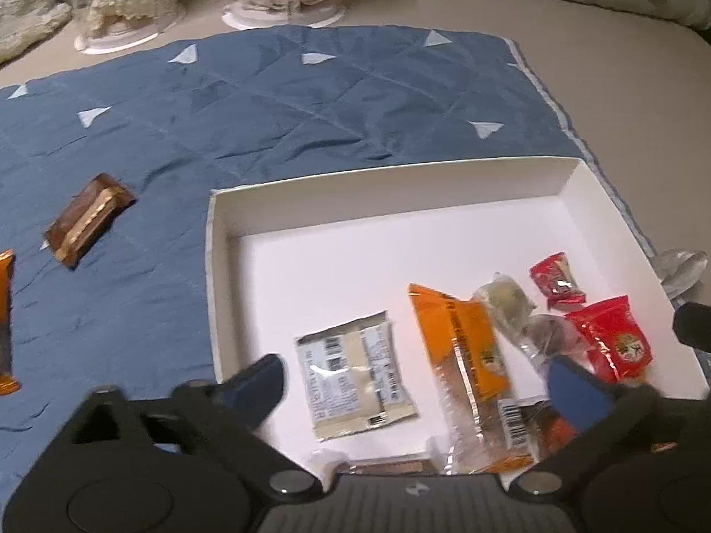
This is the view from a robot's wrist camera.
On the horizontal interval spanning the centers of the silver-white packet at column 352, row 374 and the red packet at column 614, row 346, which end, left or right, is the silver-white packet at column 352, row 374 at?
left
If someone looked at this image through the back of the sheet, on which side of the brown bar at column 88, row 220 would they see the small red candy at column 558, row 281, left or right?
left
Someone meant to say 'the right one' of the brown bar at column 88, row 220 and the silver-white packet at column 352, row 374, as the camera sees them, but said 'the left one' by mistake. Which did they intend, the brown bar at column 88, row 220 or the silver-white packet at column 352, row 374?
the silver-white packet
